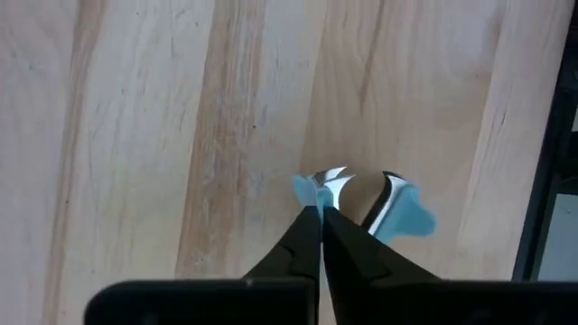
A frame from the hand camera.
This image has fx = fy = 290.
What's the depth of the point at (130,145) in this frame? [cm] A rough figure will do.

11

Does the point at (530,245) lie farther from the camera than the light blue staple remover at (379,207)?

yes

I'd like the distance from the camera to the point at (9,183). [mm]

104

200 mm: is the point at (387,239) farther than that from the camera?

no

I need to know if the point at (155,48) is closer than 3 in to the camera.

no

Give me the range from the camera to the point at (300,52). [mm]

122

